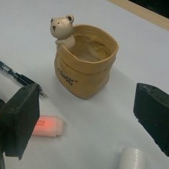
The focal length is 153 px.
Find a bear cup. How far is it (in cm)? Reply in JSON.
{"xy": [84, 63], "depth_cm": 17.0}
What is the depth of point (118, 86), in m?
0.244
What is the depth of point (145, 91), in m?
0.087
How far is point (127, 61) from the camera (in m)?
0.282
